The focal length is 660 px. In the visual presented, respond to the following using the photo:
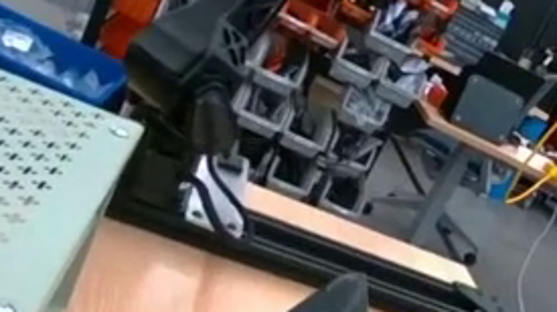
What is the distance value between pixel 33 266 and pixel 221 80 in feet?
1.031

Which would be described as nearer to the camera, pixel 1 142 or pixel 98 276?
pixel 1 142

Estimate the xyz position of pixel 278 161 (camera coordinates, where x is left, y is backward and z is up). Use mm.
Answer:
(-11, -2206, -18)

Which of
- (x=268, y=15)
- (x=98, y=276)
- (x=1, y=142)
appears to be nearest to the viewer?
(x=1, y=142)

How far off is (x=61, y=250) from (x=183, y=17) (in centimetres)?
31.3

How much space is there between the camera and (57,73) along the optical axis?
220.5cm

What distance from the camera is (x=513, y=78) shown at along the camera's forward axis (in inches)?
83.86

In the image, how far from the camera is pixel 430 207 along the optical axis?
2502mm

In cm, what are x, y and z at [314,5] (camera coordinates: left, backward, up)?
(-11.9, -202.8, 45.9)

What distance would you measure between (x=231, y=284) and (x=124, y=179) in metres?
0.125

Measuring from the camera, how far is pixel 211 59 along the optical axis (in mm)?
525

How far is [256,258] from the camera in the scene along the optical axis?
58.7 cm

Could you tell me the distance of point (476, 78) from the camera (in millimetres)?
2096

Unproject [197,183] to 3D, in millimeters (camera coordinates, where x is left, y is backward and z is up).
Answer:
(65, -586, -24)

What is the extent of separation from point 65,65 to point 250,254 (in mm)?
1762

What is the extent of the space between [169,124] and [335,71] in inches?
60.58

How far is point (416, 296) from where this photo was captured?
623mm

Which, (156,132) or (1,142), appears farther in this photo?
(156,132)

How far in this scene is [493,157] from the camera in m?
2.120

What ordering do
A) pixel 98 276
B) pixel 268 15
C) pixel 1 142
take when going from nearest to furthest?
pixel 1 142, pixel 98 276, pixel 268 15

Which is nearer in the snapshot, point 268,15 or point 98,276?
point 98,276

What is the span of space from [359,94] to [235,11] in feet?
5.195

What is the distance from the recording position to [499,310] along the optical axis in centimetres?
65.0
